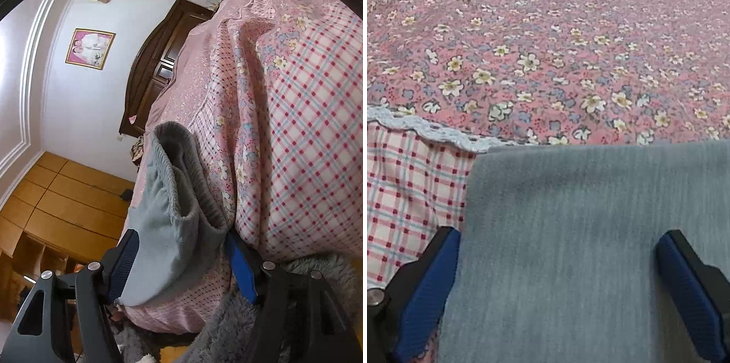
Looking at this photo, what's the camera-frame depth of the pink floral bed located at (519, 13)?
0.208 meters
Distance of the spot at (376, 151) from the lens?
0.119 meters
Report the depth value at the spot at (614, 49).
0.190 meters
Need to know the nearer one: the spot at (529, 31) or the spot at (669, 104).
the spot at (669, 104)
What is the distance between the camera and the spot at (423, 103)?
0.139 meters
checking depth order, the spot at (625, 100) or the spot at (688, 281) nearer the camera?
the spot at (688, 281)
